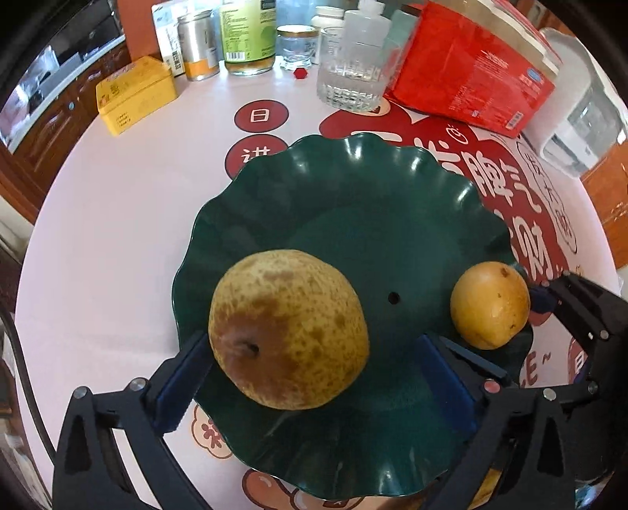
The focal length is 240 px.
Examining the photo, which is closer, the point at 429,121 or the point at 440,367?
the point at 440,367

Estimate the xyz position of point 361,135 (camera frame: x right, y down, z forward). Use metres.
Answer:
(0.037, -0.101, 0.164)

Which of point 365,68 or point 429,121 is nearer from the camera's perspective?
point 365,68

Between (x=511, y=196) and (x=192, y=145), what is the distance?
0.35m

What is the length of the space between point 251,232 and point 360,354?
9.3 cm

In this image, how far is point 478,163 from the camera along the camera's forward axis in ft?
0.72

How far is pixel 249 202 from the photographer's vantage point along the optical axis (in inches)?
5.55

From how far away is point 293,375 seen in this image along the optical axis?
7.5cm

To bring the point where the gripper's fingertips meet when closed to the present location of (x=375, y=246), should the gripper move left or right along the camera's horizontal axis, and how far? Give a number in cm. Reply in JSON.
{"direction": "right", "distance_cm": 4.1}

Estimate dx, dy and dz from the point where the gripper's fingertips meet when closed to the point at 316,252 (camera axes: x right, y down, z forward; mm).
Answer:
(2, -43, 17)

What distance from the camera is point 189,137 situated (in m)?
0.19

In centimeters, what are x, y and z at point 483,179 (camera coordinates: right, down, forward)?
(19.4, -9.9, 21.0)

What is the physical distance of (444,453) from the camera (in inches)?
3.79

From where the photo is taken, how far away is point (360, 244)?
153 mm

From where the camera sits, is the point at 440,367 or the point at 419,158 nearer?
the point at 440,367

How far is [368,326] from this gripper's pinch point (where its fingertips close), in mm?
33

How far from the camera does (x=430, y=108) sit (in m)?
0.23

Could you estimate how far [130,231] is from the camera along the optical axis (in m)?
0.15

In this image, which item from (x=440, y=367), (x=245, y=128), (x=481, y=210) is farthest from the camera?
(x=245, y=128)

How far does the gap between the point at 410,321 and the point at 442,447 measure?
0.09 metres

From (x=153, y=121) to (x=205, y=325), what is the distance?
0.26 metres

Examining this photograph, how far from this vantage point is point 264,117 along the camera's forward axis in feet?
0.68

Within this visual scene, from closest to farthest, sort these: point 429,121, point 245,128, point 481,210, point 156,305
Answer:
point 156,305 < point 481,210 < point 245,128 < point 429,121

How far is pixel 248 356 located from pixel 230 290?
0.080 feet

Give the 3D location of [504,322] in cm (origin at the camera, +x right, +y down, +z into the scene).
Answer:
(10.7, 3.2, 10.1)

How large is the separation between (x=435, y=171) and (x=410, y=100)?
14.1 cm

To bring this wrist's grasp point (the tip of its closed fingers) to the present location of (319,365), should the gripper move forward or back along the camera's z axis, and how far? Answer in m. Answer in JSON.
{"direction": "back", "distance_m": 0.054}
